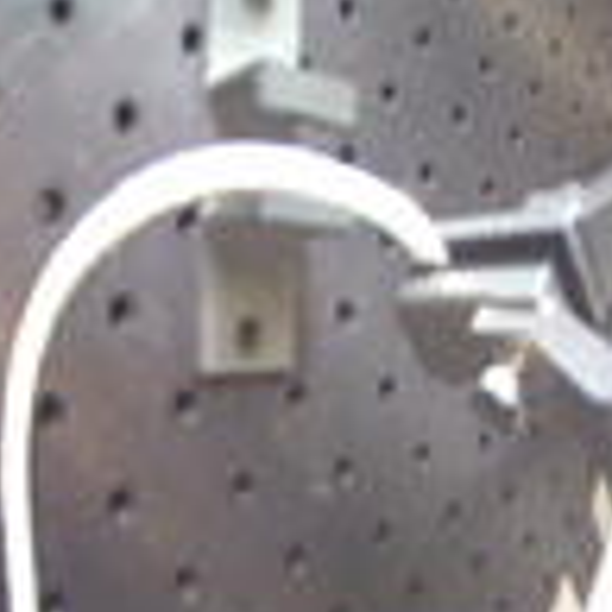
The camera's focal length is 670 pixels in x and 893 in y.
**Compute the depth of the clip at pixel (249,280) in camera coordinates.
[A] 16.1 centimetres
[B] 49.6 centimetres
[C] 28.3 centimetres
[D] 9.2 centimetres**
[A] 16.1 centimetres

**Between the surface at (274,495) and the surface at (457,432), what's closest to the camera?
[A] the surface at (457,432)
[B] the surface at (274,495)**
[B] the surface at (274,495)

**Any idea how far the clip at pixel (249,280) is from the surface at (488,91)?
[A] 25.5 centimetres
[B] 121.4 centimetres
[C] 55.7 centimetres
[D] 11.7 centimetres**
[D] 11.7 centimetres

**In terms of depth, which comes first from the camera: the surface at (488,91) or the surface at (388,116)?
[A] the surface at (488,91)
[B] the surface at (388,116)**
[B] the surface at (388,116)

**need distance the surface at (432,583) to the surface at (457,432)
[A] 3.9 centimetres
[B] 5.7 centimetres**
[A] 3.9 centimetres

